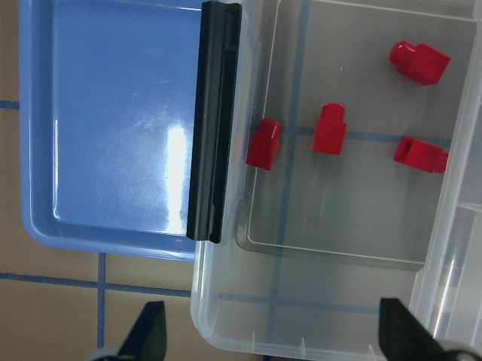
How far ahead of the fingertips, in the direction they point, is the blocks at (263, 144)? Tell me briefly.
Approximately 10.0 inches.
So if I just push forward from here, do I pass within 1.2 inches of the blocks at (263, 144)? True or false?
false
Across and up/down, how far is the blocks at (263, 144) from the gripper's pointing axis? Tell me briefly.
The gripper should go 0.5 inches right and 2.9 inches up.
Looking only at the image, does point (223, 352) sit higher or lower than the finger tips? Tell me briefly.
Point (223, 352) is lower in the image.
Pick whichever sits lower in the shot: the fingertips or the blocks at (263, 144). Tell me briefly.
In the shot, the fingertips appear lower than the blocks at (263, 144).
